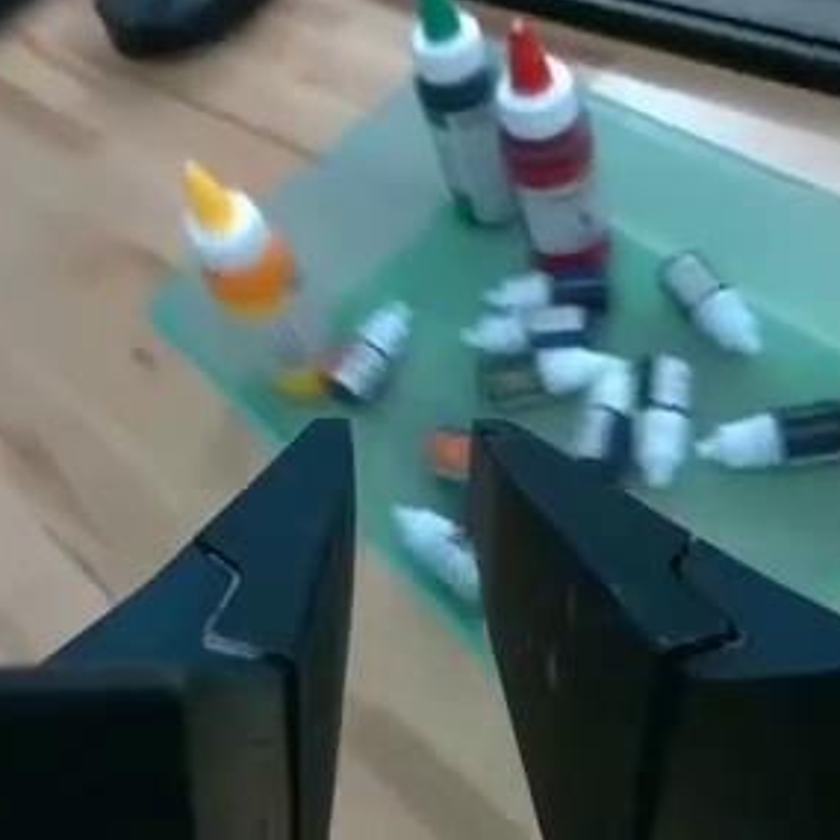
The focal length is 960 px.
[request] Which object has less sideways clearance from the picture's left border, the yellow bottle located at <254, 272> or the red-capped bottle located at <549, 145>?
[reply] the yellow bottle
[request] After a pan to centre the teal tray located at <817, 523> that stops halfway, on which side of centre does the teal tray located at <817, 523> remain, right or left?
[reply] right
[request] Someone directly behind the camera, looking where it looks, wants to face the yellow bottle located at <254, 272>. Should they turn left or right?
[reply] left
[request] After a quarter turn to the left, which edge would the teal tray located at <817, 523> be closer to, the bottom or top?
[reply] top
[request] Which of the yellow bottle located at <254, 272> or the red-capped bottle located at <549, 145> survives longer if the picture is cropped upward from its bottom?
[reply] the red-capped bottle
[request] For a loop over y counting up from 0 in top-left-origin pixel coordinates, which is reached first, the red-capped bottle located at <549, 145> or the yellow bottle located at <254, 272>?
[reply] the red-capped bottle
